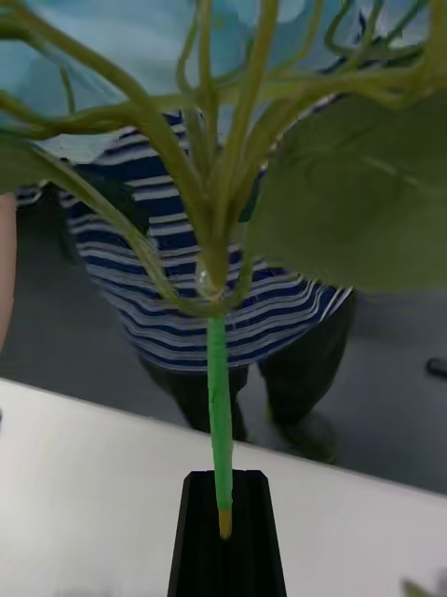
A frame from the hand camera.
Need depth of the point at (x=396, y=565) from the camera.
393 mm

Order the point at (x=109, y=348) and the point at (x=82, y=522) by distance to the camera: which is closest?
the point at (x=82, y=522)

I need to know which is nearer the camera, the point at (x=365, y=460) or the point at (x=89, y=437).
the point at (x=89, y=437)

